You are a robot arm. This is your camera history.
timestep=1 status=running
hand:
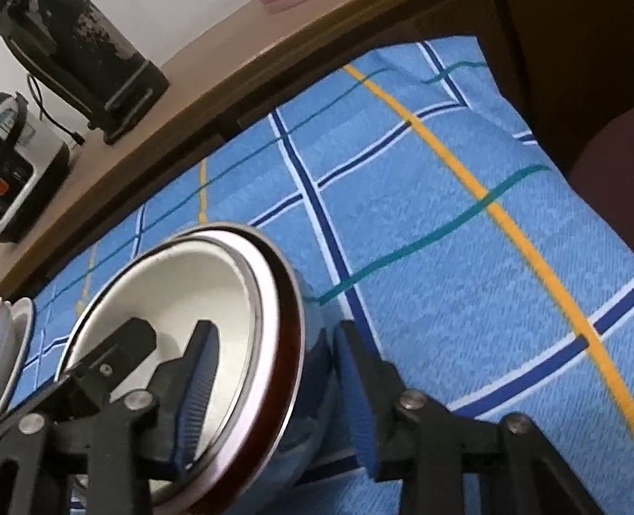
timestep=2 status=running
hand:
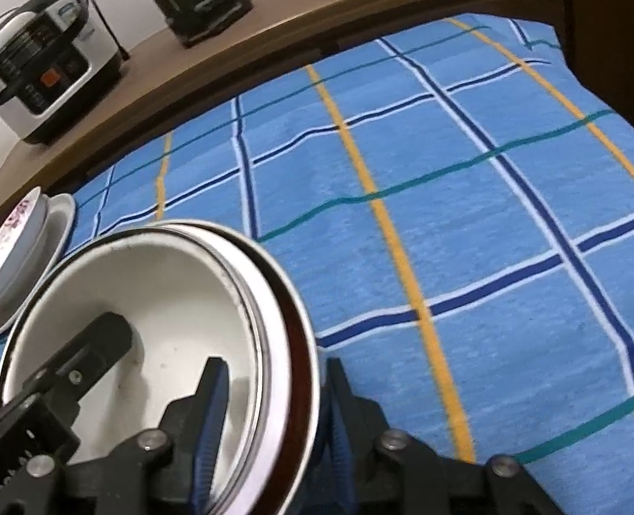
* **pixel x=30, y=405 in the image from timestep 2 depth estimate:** 7.5 centimeters
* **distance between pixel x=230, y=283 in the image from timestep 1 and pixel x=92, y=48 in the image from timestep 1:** 39.2 centimeters
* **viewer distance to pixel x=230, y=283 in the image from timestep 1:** 13.2 centimeters
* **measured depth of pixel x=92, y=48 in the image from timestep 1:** 32.0 centimeters
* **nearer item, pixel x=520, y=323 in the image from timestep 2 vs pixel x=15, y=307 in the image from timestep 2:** Pixel x=520, y=323 in the image from timestep 2
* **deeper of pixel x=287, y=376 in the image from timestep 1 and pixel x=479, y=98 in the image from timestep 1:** Pixel x=479, y=98 in the image from timestep 1
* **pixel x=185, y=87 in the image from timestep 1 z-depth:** 37.2 centimeters
